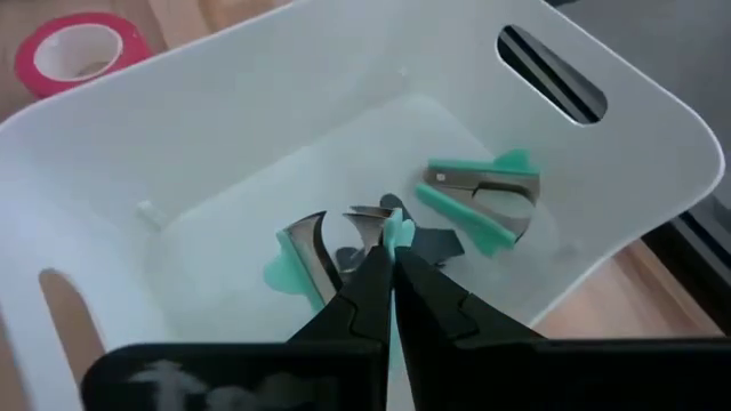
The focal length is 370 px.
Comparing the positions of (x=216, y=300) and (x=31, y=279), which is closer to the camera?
(x=31, y=279)

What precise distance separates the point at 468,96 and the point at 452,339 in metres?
0.154

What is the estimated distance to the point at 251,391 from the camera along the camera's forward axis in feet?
0.112

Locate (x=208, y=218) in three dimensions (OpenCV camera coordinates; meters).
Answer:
(-0.073, 0.008, 0.174)

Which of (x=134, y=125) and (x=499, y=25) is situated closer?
(x=134, y=125)

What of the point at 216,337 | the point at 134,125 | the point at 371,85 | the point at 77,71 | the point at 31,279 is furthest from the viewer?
the point at 77,71

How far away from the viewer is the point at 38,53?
7.65 inches

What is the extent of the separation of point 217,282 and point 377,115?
4.55 inches

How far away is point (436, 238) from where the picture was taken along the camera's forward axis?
6.85 inches

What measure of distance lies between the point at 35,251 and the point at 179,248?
70 millimetres

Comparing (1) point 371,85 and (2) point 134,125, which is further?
(1) point 371,85

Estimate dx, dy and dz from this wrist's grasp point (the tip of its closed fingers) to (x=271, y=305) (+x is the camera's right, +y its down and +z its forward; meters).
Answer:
(-0.050, 0.026, 0.051)

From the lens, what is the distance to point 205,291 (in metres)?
0.161

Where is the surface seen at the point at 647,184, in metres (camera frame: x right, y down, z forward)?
(0.101, -0.007, 0.132)

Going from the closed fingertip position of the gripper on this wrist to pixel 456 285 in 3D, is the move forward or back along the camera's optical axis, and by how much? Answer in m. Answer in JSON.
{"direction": "back", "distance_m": 0.030}

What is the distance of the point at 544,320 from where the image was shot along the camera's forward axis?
0.167 m

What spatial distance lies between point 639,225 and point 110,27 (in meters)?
0.273

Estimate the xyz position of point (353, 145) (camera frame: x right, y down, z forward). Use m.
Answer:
(-0.005, -0.030, 0.197)

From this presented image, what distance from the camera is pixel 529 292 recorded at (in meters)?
0.164

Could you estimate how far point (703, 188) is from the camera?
11.6 cm

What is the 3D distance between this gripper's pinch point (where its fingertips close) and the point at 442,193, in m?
0.078

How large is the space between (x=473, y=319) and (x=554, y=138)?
0.421 feet

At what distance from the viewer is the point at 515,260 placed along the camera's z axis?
17.0 centimetres

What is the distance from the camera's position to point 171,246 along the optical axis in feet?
0.552

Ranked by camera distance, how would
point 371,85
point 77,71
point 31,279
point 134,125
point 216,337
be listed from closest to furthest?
point 31,279
point 134,125
point 216,337
point 371,85
point 77,71

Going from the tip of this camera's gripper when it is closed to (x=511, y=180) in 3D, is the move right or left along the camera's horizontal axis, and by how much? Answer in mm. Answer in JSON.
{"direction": "right", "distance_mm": 58}

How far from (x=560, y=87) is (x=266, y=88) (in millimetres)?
163
